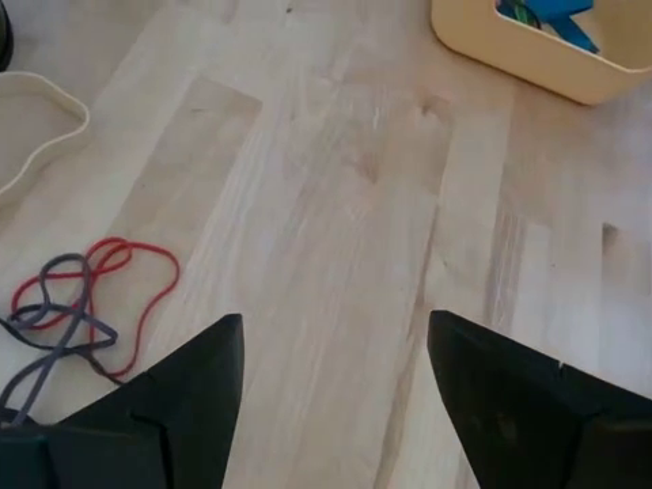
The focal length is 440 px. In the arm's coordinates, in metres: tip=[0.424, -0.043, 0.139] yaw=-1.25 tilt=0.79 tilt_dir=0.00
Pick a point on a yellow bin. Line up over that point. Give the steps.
Yellow bin: at (590, 76)
Where the gripper would land: (234, 382)
Offset right in the image ≈ 0.271 m
Offset up in the image ≈ 0.240 m
Image right, in the arm's axes = (cos(yaw), sin(yaw)) = (cos(-1.25), sin(-1.25)) = (0.315, -0.949)
Image up, in the arm's axes = (-sin(yaw), cos(yaw)) = (0.949, 0.315)
Move = offset right × image right + offset up × image up = 0.271 × (0.315, -0.949) + 0.240 × (0.949, 0.315) = (0.313, -0.182) m
Goal = tip + move = (0.424, -0.043) + (0.313, -0.182) = (0.737, -0.225) m
Distance to move = √(0.313² + (-0.182)²) = 0.362 m
Lined up already (within 0.02 m)? 0.362 ≥ 0.02, so no
